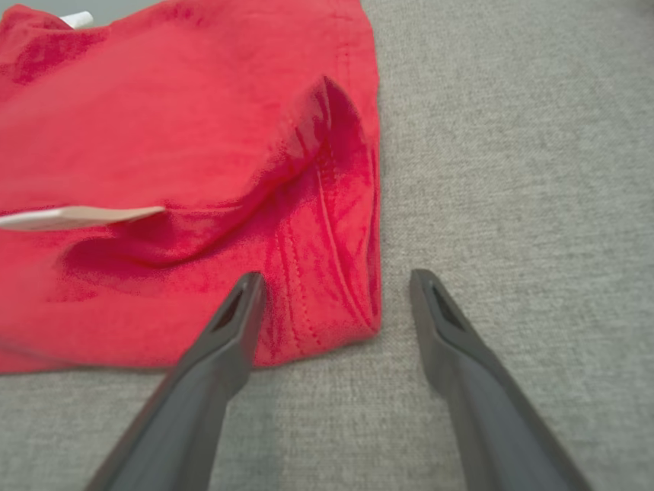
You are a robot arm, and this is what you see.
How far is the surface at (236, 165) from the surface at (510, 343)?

4.0 inches

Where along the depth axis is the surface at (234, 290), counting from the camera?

3.8 inches

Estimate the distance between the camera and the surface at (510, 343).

3.5 inches

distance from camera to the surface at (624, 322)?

3.4 inches

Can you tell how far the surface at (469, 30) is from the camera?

6.6 inches

